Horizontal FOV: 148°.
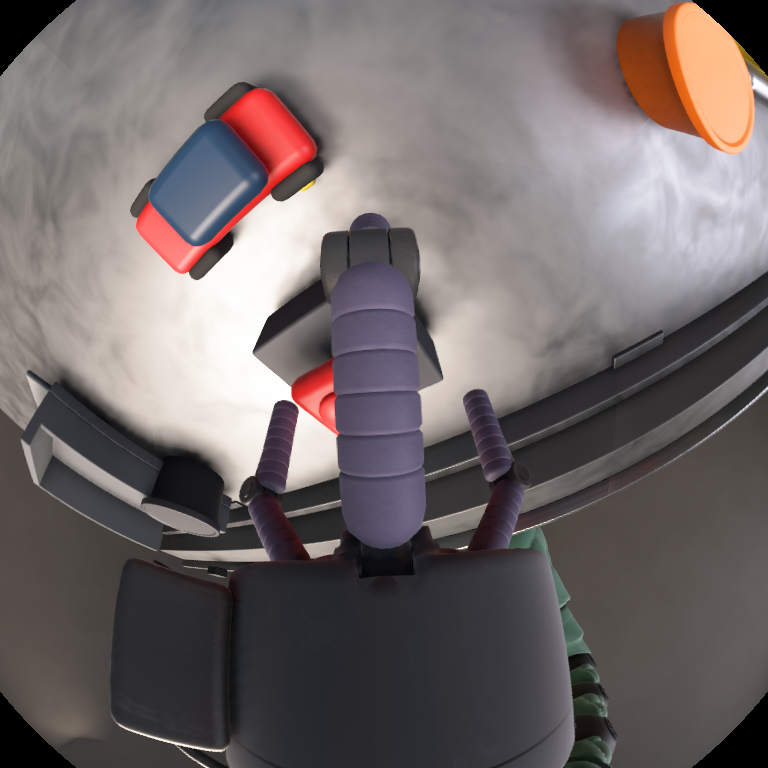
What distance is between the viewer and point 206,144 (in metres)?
0.073

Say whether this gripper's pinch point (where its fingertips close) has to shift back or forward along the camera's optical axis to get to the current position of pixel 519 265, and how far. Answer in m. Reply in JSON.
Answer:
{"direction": "forward", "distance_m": 0.032}

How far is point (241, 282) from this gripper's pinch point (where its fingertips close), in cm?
10.6

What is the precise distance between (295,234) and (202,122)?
0.292 ft

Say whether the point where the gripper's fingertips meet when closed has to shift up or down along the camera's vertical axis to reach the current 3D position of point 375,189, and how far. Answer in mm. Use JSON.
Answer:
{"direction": "up", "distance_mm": 90}

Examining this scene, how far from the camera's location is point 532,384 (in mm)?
244

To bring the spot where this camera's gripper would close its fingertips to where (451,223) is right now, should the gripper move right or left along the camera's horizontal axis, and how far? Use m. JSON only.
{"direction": "right", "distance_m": 0.040}

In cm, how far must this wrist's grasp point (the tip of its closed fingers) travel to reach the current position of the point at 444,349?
9.3

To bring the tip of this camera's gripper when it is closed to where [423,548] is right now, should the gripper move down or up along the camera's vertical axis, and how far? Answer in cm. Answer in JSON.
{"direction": "down", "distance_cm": 3.8}

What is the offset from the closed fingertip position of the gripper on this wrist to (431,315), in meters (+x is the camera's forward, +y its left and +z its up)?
(0.058, -0.034, 0.034)

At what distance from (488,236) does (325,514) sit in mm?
337

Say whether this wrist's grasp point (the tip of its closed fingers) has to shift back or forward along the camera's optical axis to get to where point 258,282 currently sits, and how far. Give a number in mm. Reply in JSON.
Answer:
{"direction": "forward", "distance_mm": 33}

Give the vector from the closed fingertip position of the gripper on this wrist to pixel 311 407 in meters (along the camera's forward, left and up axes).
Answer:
(0.007, 0.032, -0.023)

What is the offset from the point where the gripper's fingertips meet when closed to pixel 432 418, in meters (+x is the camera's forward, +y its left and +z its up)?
(0.137, -0.047, -0.043)

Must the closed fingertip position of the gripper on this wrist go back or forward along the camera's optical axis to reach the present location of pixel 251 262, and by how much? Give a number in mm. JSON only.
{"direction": "forward", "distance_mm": 23}

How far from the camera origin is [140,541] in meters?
0.396

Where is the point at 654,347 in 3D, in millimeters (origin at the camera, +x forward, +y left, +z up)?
(208, -271, 37)

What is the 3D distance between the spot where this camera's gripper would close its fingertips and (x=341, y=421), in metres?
0.091

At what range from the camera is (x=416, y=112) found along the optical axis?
10.1 cm

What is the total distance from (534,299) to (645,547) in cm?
180.1
